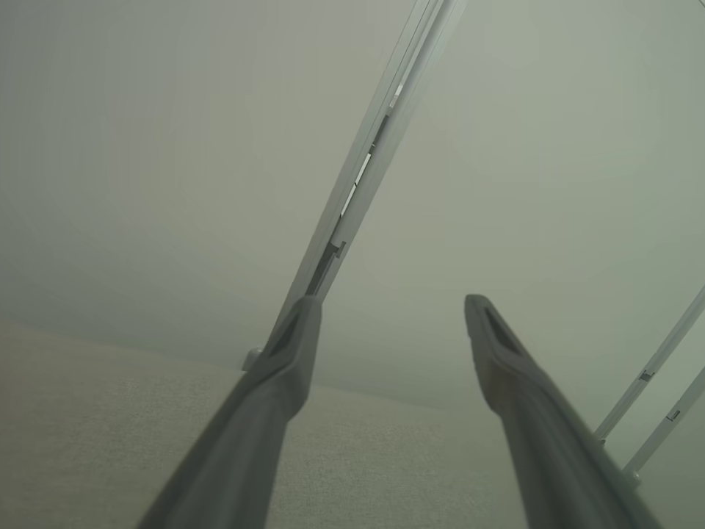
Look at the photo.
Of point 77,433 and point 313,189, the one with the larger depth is point 313,189.
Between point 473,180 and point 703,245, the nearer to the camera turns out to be point 473,180.
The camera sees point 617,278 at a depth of 0.85 m.
